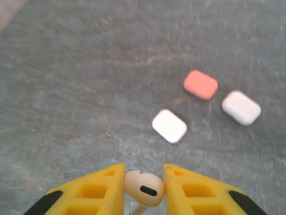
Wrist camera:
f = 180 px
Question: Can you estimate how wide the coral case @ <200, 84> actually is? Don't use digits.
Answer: sixty millimetres

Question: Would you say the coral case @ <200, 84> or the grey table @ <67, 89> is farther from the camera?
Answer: the grey table

